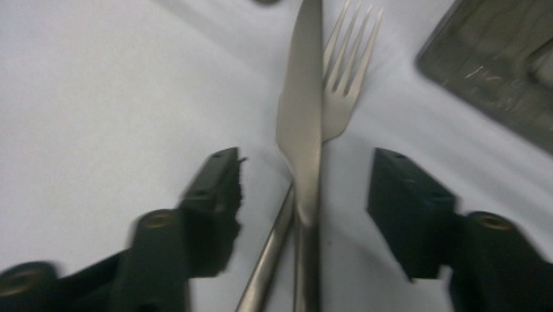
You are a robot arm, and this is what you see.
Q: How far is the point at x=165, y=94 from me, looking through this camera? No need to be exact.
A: Roughly 0.15 m
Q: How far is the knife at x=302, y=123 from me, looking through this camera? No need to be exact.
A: Roughly 0.13 m
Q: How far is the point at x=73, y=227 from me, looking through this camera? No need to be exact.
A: Roughly 0.13 m
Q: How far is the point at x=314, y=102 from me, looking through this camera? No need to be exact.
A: Roughly 0.13 m
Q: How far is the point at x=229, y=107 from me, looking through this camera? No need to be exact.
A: Roughly 0.15 m
